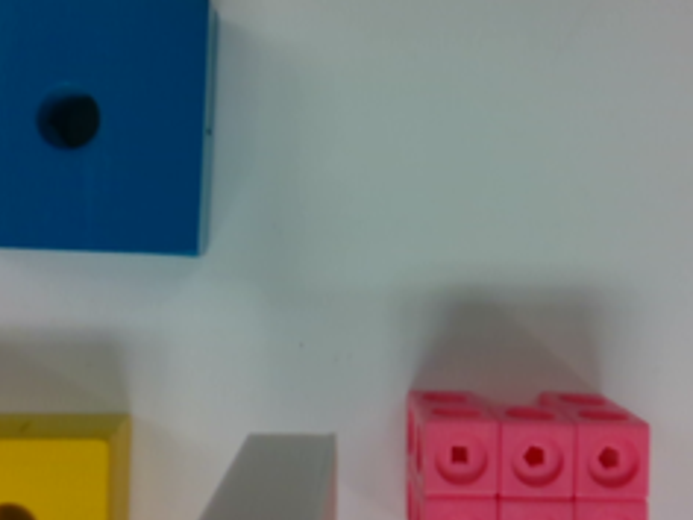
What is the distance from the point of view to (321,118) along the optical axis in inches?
10.55

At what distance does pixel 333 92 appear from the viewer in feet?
0.878

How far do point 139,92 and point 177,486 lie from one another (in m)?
0.115

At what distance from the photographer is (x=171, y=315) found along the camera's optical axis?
0.269 metres

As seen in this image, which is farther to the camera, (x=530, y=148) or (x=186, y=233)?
(x=530, y=148)

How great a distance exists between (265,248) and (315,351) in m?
0.034

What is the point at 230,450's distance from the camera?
0.889 ft

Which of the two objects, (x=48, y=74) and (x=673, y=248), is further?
(x=673, y=248)

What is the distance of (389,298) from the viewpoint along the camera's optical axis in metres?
0.271

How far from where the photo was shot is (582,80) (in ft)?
0.887

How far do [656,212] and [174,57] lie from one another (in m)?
0.150

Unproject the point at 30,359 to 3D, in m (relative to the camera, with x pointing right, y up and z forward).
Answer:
(-0.091, -0.029, 0.268)

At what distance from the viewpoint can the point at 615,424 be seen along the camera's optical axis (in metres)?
0.236

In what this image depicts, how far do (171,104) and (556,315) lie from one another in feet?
0.423

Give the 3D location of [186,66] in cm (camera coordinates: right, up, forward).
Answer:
(-4.2, 5.1, 23.9)

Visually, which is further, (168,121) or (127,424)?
(127,424)

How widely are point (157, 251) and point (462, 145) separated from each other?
0.096 metres

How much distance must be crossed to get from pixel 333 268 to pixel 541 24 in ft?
0.319

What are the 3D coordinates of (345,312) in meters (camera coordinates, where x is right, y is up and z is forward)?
(0.000, -0.016, 0.270)

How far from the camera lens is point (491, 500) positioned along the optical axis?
0.768 feet

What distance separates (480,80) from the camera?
10.59 inches
